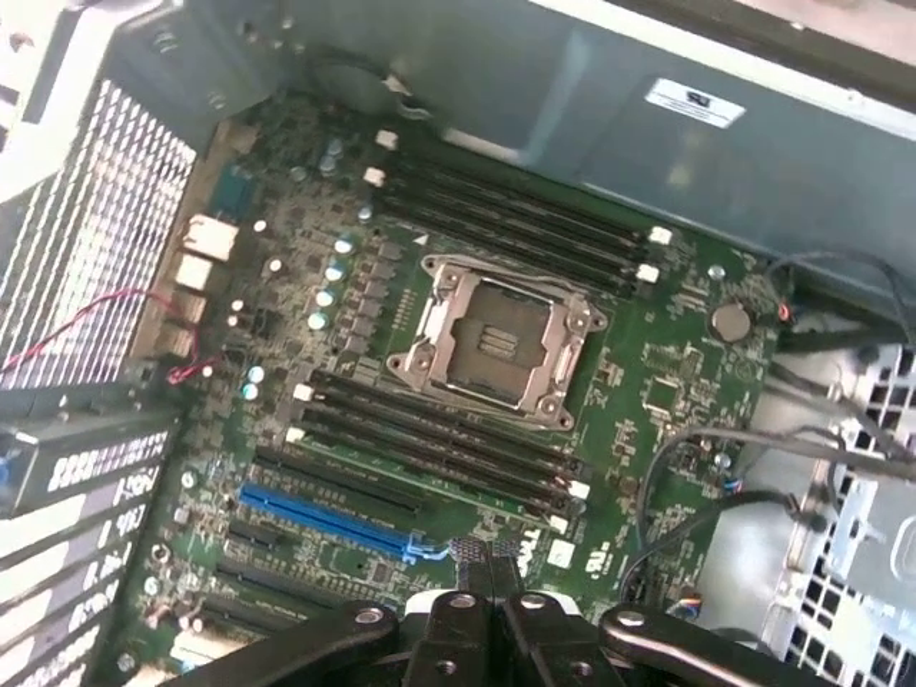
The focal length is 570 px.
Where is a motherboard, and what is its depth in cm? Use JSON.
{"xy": [465, 344], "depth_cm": 29.6}
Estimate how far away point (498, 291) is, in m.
0.298
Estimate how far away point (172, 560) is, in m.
0.294
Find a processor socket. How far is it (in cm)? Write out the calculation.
Pixel: (501, 332)
Opposite edges: (424, 316), (574, 365)
Apparent span = √((574 - 424)² + (365 - 316)²) = 158 px
Real span ≈ 8.2 cm
Distance from the camera = focal length × real span / apparent span = 570 × 8.2 / 158 = 29.6 cm
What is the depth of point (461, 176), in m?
0.299
